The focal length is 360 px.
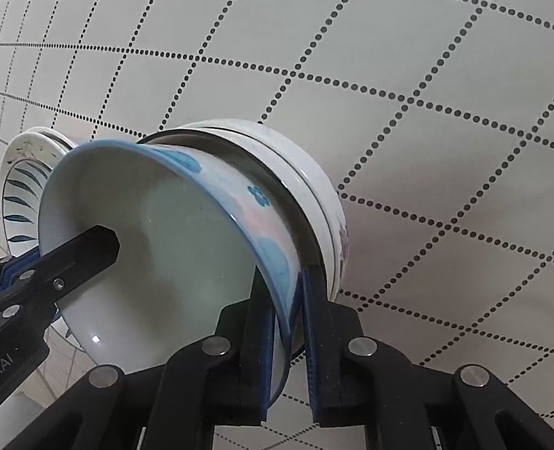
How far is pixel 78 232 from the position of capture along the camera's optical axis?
14.4cm

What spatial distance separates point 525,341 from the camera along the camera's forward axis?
6.71 inches

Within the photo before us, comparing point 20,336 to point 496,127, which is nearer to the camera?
point 20,336

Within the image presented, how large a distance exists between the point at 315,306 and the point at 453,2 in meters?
0.14

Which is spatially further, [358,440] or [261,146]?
[358,440]

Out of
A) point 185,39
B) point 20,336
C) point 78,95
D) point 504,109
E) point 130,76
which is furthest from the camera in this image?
point 78,95

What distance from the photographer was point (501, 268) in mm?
164

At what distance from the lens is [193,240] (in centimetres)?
16.2

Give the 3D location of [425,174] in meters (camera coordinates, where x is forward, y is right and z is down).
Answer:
(0.166, 0.072, -0.023)

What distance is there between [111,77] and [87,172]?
0.450ft

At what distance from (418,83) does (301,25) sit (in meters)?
0.07

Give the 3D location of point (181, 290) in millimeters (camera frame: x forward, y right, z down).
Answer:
(169, -45, 32)

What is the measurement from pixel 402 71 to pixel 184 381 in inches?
6.05

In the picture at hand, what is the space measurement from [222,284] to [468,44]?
157 mm

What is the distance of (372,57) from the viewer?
0.16m

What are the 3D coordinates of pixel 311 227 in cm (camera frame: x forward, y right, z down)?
(12.0, 1.1, 0.1)

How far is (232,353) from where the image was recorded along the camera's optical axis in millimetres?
80

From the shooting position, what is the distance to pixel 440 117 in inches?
6.03

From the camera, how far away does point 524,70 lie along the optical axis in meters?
0.13

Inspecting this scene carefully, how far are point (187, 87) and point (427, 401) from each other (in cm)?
19.9

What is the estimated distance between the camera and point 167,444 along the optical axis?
0.05 meters

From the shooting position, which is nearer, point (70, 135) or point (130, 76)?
point (130, 76)

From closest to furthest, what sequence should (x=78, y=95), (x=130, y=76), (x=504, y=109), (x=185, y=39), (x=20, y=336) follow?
(x=20, y=336) < (x=504, y=109) < (x=185, y=39) < (x=130, y=76) < (x=78, y=95)
